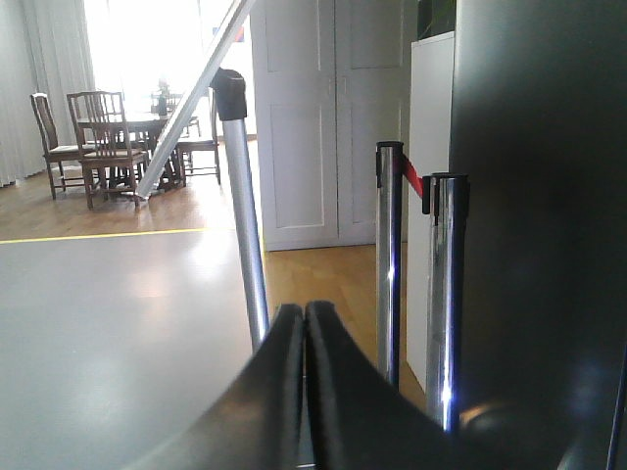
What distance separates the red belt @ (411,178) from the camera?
96.4 cm
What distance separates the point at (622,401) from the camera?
61.7 cm
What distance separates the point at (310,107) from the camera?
237.7 cm
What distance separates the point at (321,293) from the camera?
208.0 cm
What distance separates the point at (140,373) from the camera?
177.1 cm
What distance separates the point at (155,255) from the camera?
275.1 cm
